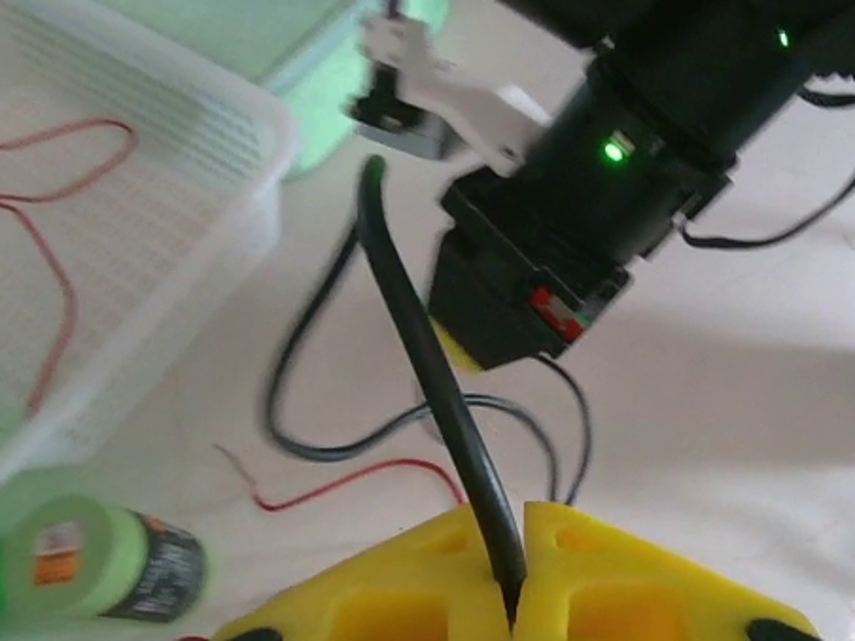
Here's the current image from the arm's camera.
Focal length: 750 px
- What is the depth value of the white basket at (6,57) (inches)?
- I'd say 21.7 inches.
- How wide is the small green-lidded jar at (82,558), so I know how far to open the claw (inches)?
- Somewhere near 1.9 inches.
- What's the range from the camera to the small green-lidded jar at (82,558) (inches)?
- 12.4 inches.
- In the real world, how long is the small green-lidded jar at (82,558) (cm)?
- 10.2 centimeters end to end.
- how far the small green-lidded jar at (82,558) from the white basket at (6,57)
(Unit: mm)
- ~416 millimeters
